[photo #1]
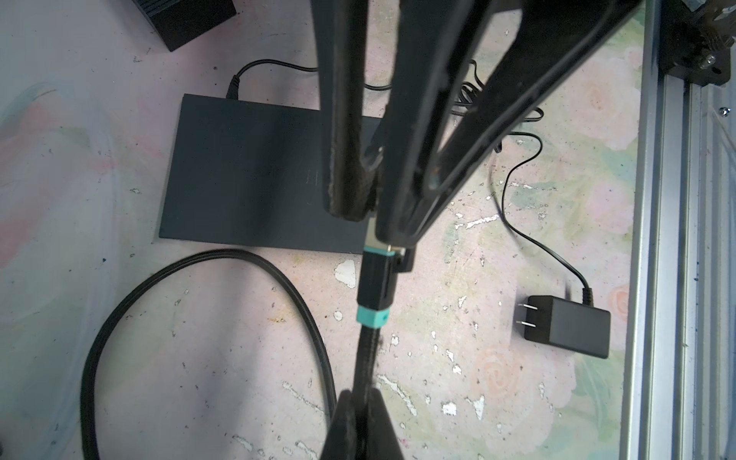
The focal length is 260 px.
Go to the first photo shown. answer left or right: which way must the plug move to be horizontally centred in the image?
left
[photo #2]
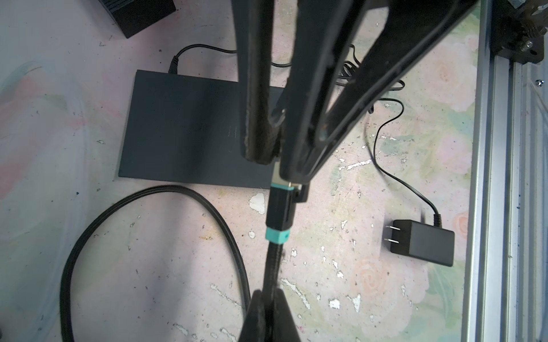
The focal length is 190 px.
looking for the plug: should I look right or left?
right
